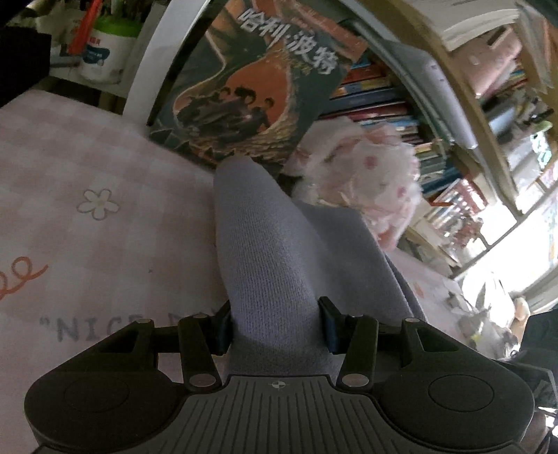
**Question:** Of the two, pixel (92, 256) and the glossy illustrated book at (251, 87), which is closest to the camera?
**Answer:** pixel (92, 256)

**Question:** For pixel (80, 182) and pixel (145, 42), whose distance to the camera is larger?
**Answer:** pixel (145, 42)

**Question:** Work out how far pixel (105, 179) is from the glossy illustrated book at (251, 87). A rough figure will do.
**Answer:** Approximately 18 centimeters.

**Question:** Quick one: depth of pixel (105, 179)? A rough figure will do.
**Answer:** That's 20 centimeters.

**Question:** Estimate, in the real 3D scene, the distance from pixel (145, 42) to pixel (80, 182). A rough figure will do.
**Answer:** Best guess: 23 centimeters.

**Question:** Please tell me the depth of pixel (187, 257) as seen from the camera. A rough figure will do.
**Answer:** Roughly 21 centimeters from the viewpoint.

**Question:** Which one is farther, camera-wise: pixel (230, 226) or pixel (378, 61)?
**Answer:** Pixel (378, 61) is farther.

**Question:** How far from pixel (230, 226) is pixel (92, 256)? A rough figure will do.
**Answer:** 11 centimeters

